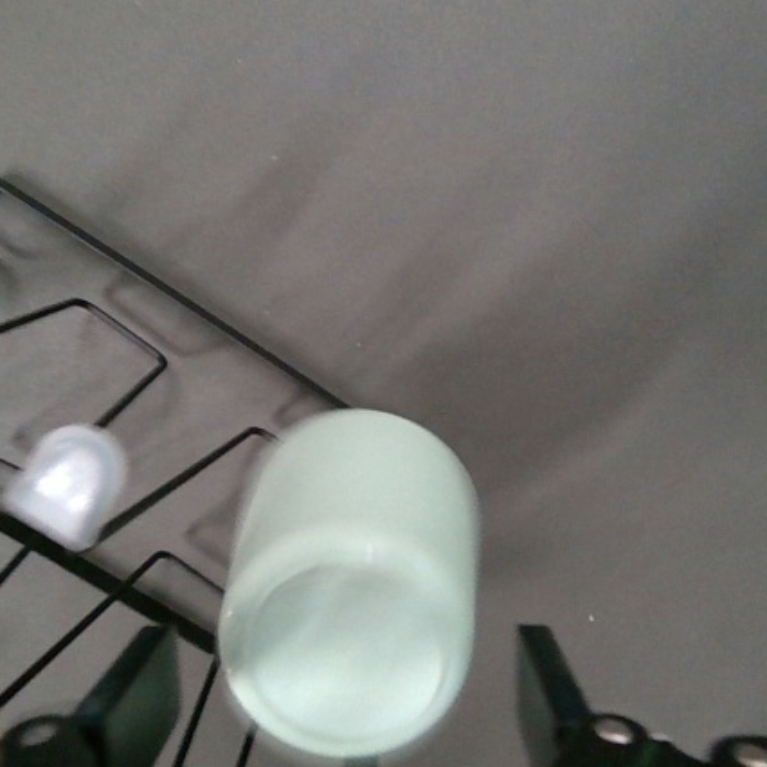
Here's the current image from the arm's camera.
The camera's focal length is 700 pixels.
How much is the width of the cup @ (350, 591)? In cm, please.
5.7 cm, roughly.

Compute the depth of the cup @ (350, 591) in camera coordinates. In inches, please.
Roughly 5.9 in.

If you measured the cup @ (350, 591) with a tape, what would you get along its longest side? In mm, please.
Somewhere around 92 mm.

